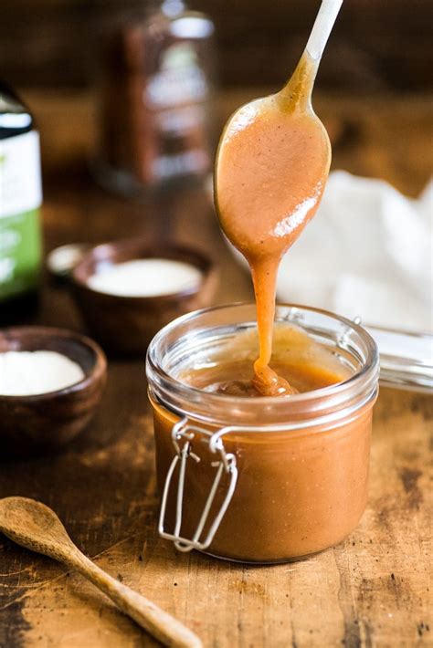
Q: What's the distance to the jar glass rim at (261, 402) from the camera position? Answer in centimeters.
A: 59.7
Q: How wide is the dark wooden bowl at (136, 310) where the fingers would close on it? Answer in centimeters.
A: 7.3
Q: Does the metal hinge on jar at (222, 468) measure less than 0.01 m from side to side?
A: no
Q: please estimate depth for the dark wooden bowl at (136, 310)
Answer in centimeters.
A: 79.9
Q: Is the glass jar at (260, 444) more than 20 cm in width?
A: no
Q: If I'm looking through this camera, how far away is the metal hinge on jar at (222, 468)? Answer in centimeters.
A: 60.5
